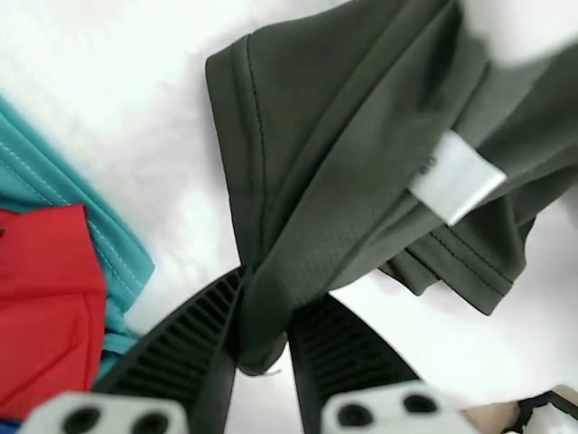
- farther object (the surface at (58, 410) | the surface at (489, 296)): the surface at (489, 296)
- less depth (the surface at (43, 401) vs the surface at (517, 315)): the surface at (43, 401)
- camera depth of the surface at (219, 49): 15.5 cm
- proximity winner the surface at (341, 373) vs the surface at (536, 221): the surface at (341, 373)
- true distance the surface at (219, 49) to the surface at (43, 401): 15.4 cm
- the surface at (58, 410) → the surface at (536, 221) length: 19.0 cm
